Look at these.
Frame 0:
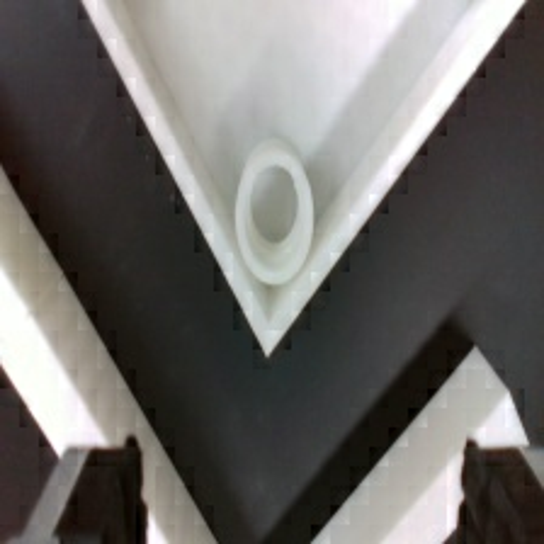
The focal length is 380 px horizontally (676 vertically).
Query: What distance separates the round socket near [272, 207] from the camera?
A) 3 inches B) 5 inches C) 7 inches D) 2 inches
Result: C
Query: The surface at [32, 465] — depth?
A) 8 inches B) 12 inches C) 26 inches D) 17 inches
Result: A
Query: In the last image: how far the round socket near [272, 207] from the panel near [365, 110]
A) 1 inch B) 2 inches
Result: B
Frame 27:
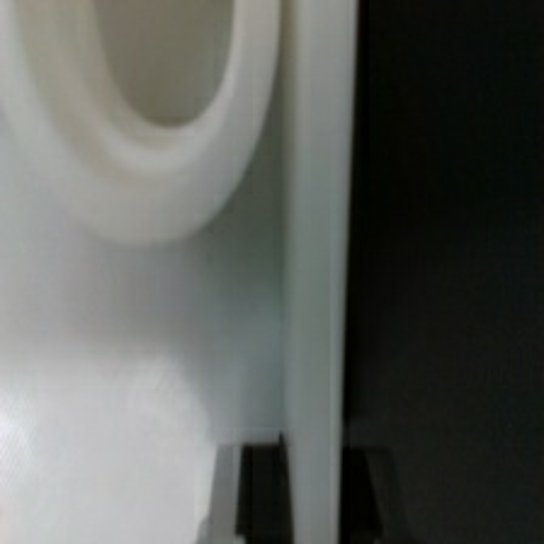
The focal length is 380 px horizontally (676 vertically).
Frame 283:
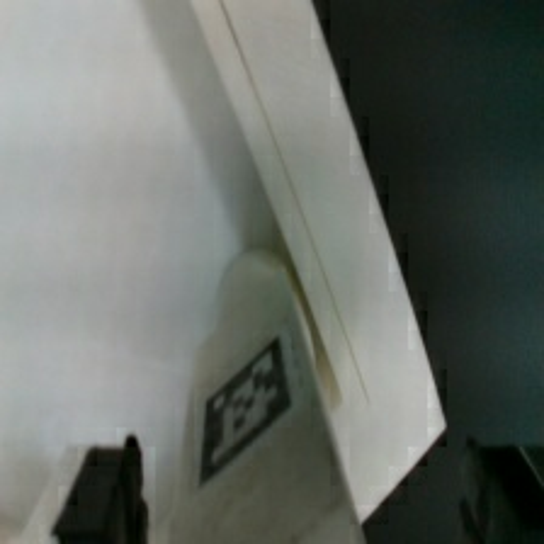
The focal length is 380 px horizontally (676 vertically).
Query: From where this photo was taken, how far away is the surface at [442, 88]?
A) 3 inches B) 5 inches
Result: B
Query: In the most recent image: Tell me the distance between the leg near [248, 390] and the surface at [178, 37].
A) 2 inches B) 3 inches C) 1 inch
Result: B
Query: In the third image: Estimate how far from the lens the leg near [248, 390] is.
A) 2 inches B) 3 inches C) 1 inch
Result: B
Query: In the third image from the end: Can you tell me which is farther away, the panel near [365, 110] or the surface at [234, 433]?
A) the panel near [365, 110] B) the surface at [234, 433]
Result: B
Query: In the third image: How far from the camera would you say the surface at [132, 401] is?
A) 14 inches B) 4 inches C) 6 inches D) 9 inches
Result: C
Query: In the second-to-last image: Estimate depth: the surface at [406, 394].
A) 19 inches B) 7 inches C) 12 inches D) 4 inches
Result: D
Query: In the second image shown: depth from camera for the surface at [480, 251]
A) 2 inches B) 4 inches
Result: B
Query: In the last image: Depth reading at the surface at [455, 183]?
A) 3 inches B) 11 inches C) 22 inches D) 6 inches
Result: D
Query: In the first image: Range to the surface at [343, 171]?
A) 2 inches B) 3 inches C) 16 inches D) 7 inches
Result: D
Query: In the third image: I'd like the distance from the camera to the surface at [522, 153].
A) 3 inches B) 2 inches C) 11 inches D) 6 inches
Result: D
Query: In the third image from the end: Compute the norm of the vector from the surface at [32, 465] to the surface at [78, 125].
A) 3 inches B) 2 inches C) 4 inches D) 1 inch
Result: C
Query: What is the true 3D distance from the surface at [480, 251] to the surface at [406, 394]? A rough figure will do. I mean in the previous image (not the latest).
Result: 1 inch
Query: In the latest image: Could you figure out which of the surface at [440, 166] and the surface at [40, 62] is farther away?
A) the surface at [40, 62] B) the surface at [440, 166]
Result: B
